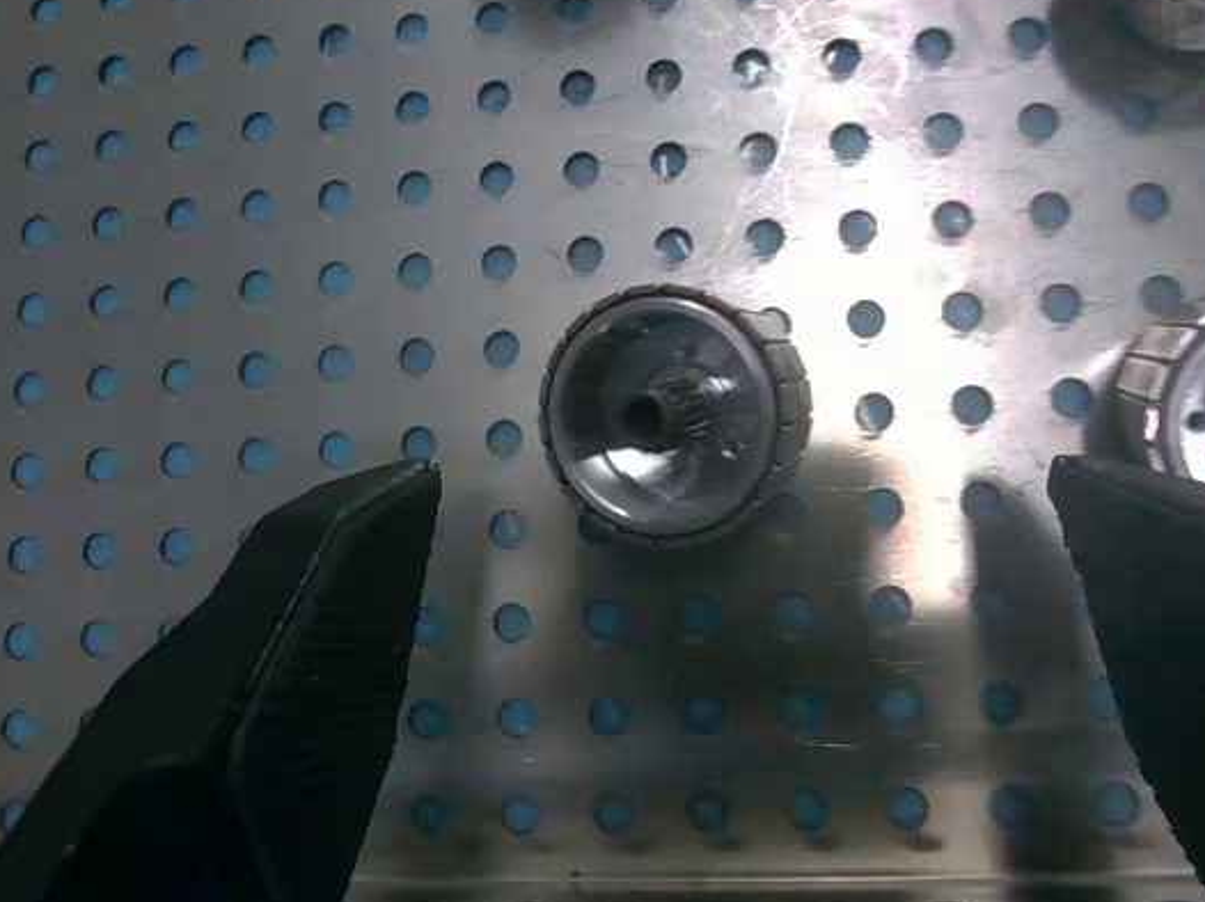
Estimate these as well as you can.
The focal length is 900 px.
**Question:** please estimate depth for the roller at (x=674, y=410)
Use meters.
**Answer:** Looks like 0.120 m.

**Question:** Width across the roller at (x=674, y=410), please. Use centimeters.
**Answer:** roughly 3.6 cm

